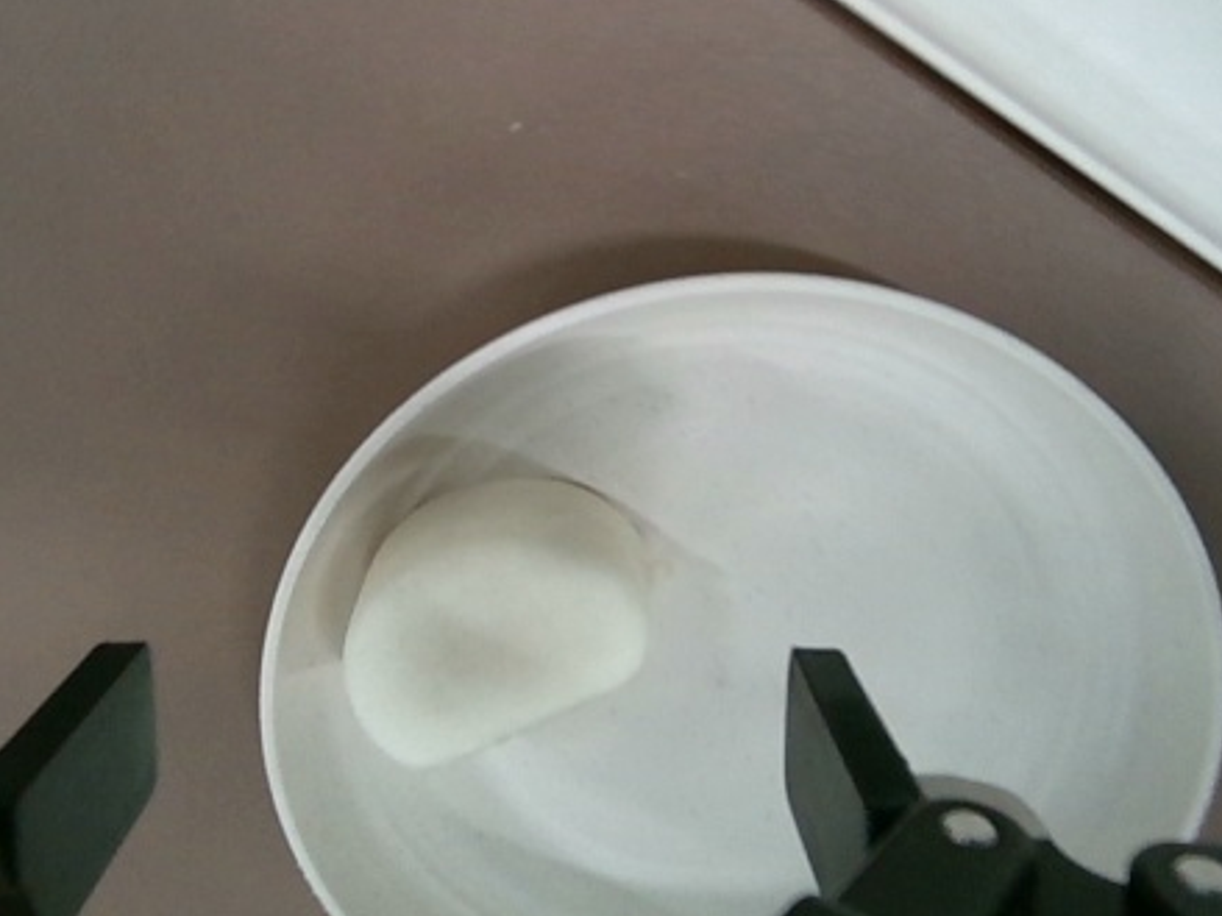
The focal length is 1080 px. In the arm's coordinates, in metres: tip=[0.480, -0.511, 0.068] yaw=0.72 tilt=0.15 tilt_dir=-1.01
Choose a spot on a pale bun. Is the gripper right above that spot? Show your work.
Pale bun: pixel (494, 613)
Where the gripper would land: (490, 569)
Offset right in the picture ≈ 0.001 m
Offset up in the picture ≈ -0.008 m
Picture right, in the arm's axes = (cos(yaw), sin(yaw)) = (cos(0.72), sin(0.72)) = (0.752, 0.659)
Picture up, in the arm's axes = (-sin(yaw), cos(yaw)) = (-0.659, 0.752)
Move = offset right × picture right + offset up × picture up = 0.001 × (0.752, 0.659) + (-0.008) × (-0.659, 0.752) = (0.006, -0.005) m
Goal = tip + move = (0.480, -0.511) + (0.006, -0.005) = (0.486, -0.516) m
Distance to move = √(0.006² + (-0.005)²) = 0.008 m
Lined up (within 0.02 m)? 0.008 < 0.02, so yes
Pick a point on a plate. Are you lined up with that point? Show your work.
Plate: pixel (975, 574)
Where the gripper would land: (490, 569)
Offset right in the picture ≈ 0.103 m
Offset up in the picture ≈ -0.013 m
Picture right, in the arm's axes = (cos(yaw), sin(yaw)) = (cos(0.72), sin(0.72)) = (0.752, 0.659)
Picture up, in the arm's axes = (-sin(yaw), cos(yaw)) = (-0.659, 0.752)
Move = offset right × picture right + offset up × picture up = 0.103 × (0.752, 0.659) + (-0.013) × (-0.659, 0.752) = (0.086, 0.058) m
Goal = tip + move = (0.480, -0.511) + (0.086, 0.058) = (0.566, -0.453) m
Distance to move = √(0.086² + 0.058²) = 0.104 m
Lined up (within 0.02 m)? 0.104 ≥ 0.02, so no
